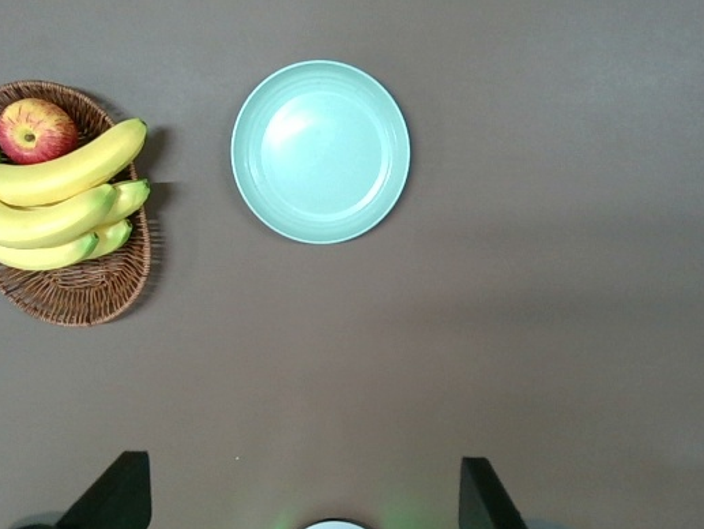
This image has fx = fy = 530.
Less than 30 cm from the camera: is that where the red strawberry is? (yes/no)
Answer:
I can't tell, because I don't see any red strawberry.
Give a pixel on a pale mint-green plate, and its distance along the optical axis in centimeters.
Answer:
(323,152), 61.0 cm
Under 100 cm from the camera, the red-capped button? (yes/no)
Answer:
I can't find the red-capped button in this picture.
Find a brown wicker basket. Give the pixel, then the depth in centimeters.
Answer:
(64,301), 63.4 cm
